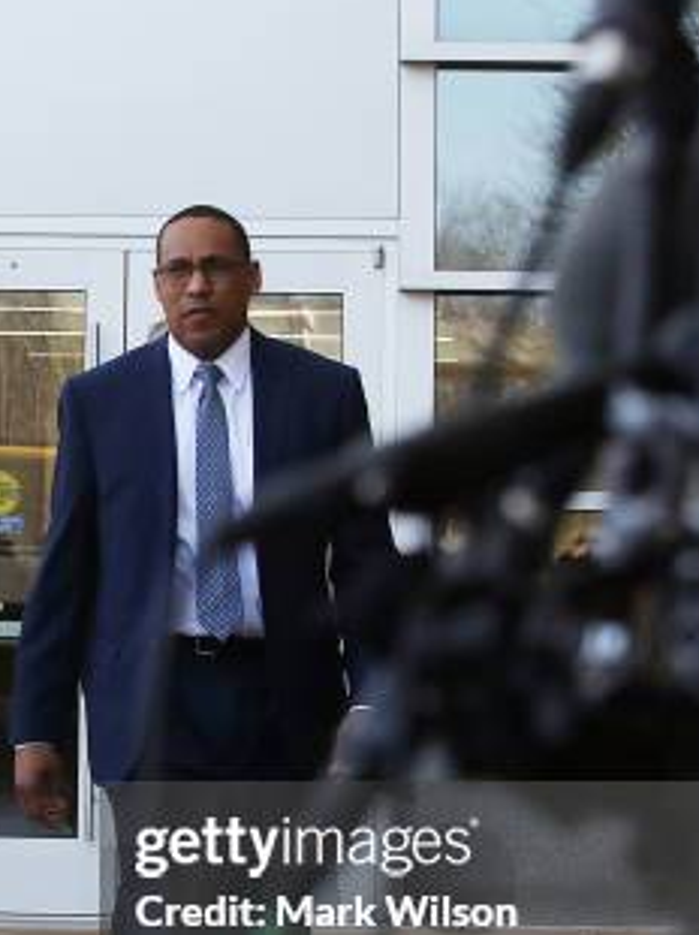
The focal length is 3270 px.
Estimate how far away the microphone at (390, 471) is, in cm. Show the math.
Edges: (220, 535), (604, 417)
Actual span across the line of sight ≈ 24.5 cm
Span in the image = sqrt((604 - 220)^2 + (535 - 417)^2) = 402 px
Distance = focal length * actual span / span in the image = 3270 * 24.5 / 402 = 199.3 cm
